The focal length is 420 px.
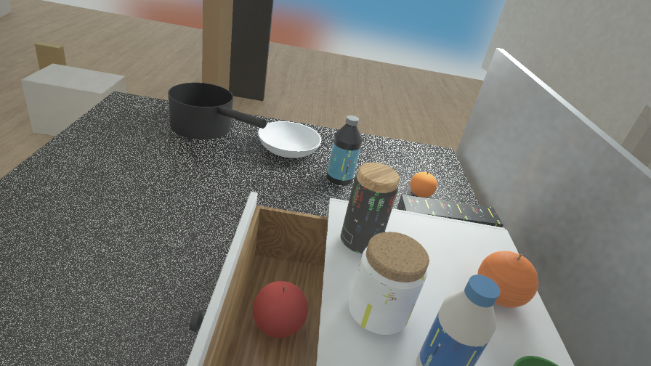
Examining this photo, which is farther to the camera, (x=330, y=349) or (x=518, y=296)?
(x=518, y=296)

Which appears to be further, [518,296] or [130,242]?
[130,242]

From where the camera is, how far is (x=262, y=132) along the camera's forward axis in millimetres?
1150

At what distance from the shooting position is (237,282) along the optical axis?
0.596 metres

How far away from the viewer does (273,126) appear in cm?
118.7

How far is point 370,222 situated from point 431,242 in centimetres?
14.6

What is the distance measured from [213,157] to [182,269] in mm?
392

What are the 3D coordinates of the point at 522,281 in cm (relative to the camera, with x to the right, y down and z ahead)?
(25.3, 12.6, 53.8)

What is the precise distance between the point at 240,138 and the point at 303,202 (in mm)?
322

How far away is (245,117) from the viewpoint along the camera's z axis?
1.029 meters

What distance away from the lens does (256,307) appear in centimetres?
61.7

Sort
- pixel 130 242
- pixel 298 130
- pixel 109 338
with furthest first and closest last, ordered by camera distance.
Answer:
pixel 298 130
pixel 130 242
pixel 109 338

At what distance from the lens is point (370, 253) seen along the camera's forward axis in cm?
46.7

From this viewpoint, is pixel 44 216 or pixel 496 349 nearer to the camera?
pixel 496 349

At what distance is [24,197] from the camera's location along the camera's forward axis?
0.820m

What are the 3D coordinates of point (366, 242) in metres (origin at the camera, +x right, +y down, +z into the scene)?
(0.059, 0.086, 0.602)

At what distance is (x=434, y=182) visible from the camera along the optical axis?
1038mm

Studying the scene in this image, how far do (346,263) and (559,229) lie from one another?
0.445 m

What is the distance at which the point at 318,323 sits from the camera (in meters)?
0.677

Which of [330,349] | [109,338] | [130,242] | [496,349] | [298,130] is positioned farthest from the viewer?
[298,130]

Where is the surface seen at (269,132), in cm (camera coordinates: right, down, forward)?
(-15.8, -14.1, 117.5)

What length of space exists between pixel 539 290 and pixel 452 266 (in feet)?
0.978

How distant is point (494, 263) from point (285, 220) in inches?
13.63
